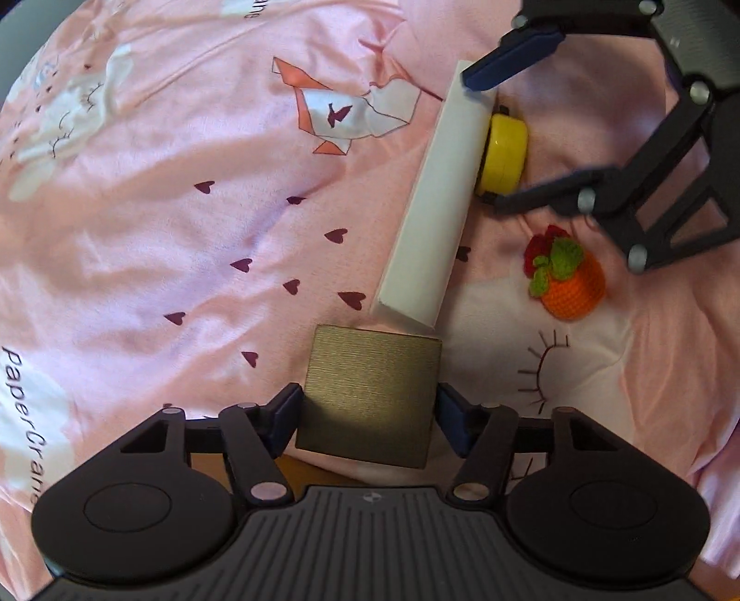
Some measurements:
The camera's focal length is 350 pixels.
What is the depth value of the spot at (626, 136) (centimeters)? Depth: 13.9 centimeters.
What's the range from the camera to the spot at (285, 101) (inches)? Estimated at 8.3 inches.
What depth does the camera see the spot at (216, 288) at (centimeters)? Maybe 21.8 centimeters.
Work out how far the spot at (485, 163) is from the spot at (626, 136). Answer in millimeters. 93 millimeters or so.
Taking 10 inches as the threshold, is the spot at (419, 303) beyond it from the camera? no
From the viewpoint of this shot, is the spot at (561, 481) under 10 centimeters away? yes
